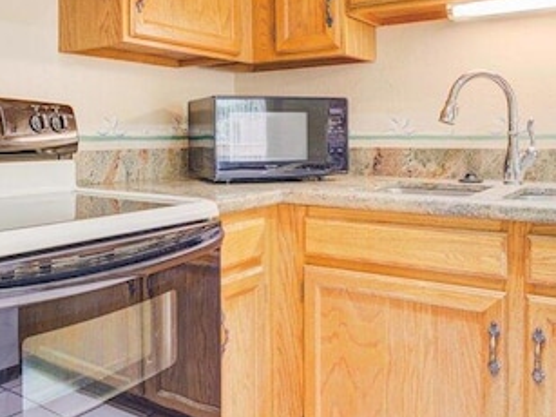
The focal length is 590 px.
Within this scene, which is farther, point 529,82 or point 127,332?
point 529,82

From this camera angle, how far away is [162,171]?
2.14 metres

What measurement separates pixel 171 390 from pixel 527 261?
882 millimetres

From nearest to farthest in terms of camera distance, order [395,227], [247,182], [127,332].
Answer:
[127,332] → [395,227] → [247,182]

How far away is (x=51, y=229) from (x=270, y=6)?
1.43m

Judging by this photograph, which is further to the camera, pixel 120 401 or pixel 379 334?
pixel 379 334

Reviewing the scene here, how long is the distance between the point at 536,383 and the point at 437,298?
28cm

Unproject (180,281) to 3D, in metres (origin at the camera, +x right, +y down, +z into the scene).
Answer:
(-0.22, 0.16, 1.34)

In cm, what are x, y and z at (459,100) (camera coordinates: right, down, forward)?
(62, -38, 210)

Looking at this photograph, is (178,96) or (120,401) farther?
(178,96)

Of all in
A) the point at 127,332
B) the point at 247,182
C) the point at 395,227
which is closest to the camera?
the point at 127,332

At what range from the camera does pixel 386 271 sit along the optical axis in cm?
166

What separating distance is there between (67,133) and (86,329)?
0.75m

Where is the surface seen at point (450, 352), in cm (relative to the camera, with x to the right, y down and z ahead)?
(43, 36, 161)

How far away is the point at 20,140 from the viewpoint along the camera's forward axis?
1530 millimetres

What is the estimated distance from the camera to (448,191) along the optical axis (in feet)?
6.21

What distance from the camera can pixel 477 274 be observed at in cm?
155

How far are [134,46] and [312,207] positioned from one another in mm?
729

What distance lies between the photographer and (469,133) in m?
2.09

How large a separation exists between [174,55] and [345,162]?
2.29 ft

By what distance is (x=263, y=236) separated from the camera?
1757 millimetres

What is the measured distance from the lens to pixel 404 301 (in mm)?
1649

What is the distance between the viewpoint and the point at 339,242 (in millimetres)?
1711
